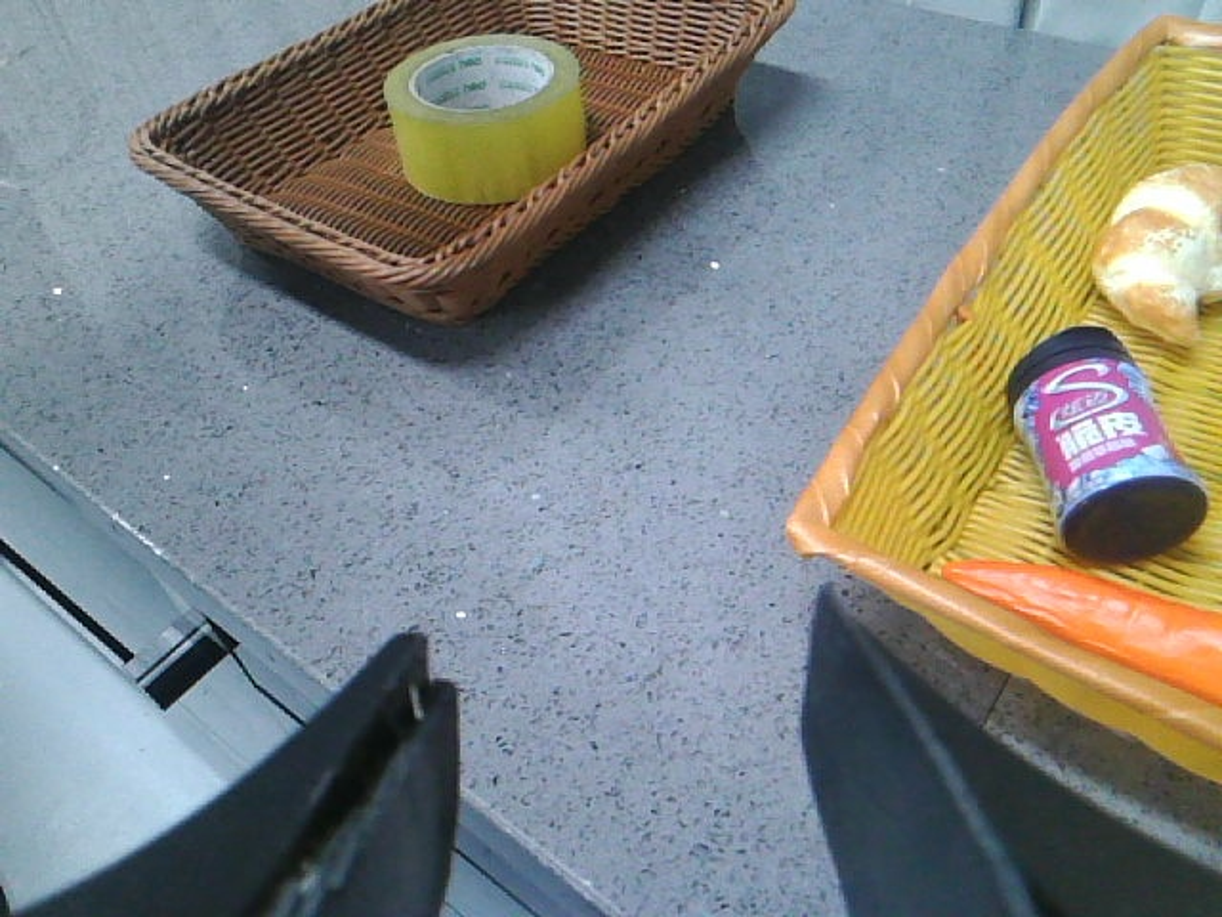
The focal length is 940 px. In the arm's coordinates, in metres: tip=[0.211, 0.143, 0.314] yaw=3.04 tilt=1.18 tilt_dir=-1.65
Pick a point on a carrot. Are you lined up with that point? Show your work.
Carrot: at (1165, 639)
Spot straight below the gripper: below the image
Offset right in the image ~ 0.157 m
Offset up in the image ~ 0.107 m
Image right, in the arm's axes = (cos(yaw), sin(yaw)) = (cos(3.04), sin(3.04)) = (-0.995, 0.101)
Image up, in the arm's axes = (-sin(yaw), cos(yaw)) = (-0.101, -0.995)
Move = offset right * image right + offset up * image up = 0.157 * (-0.995, 0.101) + 0.107 * (-0.101, -0.995) = (-0.167, -0.091) m
Goal = tip + move = (0.211, 0.143) + (-0.167, -0.091) = (0.044, 0.052) m
Distance to move = sqrt((-0.167)**2 + (-0.091)**2) = 0.190 m
Lined up (within 0.02 m)? 0.190 >= 0.02, so no
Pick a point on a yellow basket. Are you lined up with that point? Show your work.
Yellow basket: at (927, 482)
Spot straight below the gripper: below the image
Offset right in the image ~ 0.102 m
Offset up in the image ~ 0.178 m
Image right, in the arm's axes = (cos(yaw), sin(yaw)) = (cos(3.04), sin(3.04)) = (-0.995, 0.101)
Image up, in the arm's axes = (-sin(yaw), cos(yaw)) = (-0.101, -0.995)
Move = offset right * image right + offset up * image up = 0.102 * (-0.995, 0.101) + 0.178 * (-0.101, -0.995) = (-0.119, -0.167) m
Goal = tip + move = (0.211, 0.143) + (-0.119, -0.167) = (0.092, -0.024) m
Distance to move = sqrt((-0.119)**2 + (-0.167)**2) = 0.205 m
Lined up (within 0.02 m)? 0.205 >= 0.02, so no
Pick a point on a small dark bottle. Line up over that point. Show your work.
Small dark bottle: at (1131, 501)
Spot straight below the gripper: below the image
Offset right in the image ~ 0.162 m
Offset up in the image ~ 0.153 m
Image right, in the arm's axes = (cos(yaw), sin(yaw)) = (cos(3.04), sin(3.04)) = (-0.995, 0.101)
Image up, in the arm's axes = (-sin(yaw), cos(yaw)) = (-0.101, -0.995)
Move = offset right * image right + offset up * image up = 0.162 * (-0.995, 0.101) + 0.153 * (-0.101, -0.995) = (-0.177, -0.136) m
Goal = tip + move = (0.211, 0.143) + (-0.177, -0.136) = (0.034, 0.007) m
Distance to move = sqrt((-0.177)**2 + (-0.136)**2) = 0.223 m
Already lined up (within 0.02 m)? 0.223 >= 0.02, so no
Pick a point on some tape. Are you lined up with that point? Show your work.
Tape: at (520, 119)
Spot straight below the gripper: below the image
Offset right in the image ~ -0.057 m
Offset up in the image ~ 0.418 m
Image right, in the arm's axes = (cos(yaw), sin(yaw)) = (cos(3.04), sin(3.04)) = (-0.995, 0.101)
Image up, in the arm's axes = (-sin(yaw), cos(yaw)) = (-0.101, -0.995)
Move = offset right * image right + offset up * image up = -0.057 * (-0.995, 0.101) + 0.418 * (-0.101, -0.995) = (0.014, -0.422) m
Goal = tip + move = (0.211, 0.143) + (0.014, -0.422) = (0.225, -0.279) m
Distance to move = sqrt(0.014**2 + (-0.422)**2) = 0.422 m
Lined up (within 0.02 m)? 0.422 >= 0.02, so no
